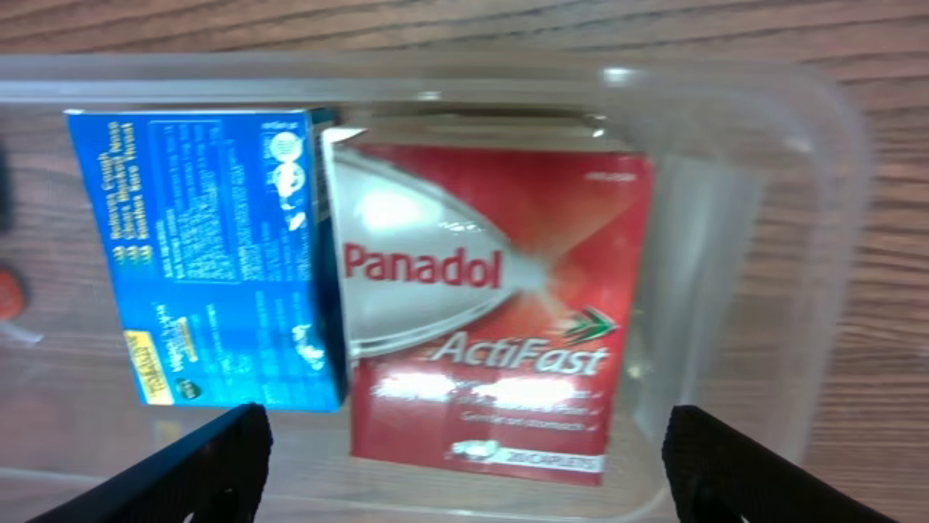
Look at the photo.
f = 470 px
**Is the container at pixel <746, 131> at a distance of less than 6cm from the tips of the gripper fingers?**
no

